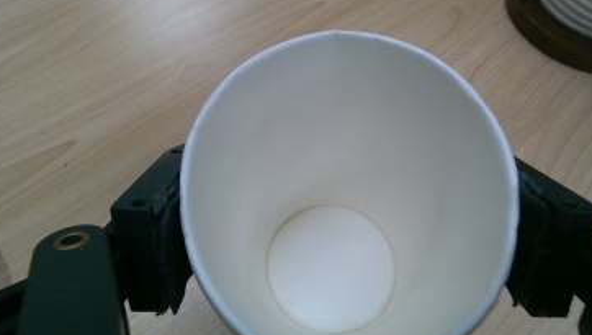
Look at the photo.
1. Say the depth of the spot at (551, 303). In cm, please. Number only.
7.2
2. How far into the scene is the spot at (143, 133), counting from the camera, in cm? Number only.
18.5
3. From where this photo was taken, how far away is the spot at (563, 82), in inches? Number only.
8.5
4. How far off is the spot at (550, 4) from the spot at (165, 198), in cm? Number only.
26.7
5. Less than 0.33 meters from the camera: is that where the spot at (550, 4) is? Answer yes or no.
yes
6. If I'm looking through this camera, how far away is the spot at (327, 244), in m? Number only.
0.134
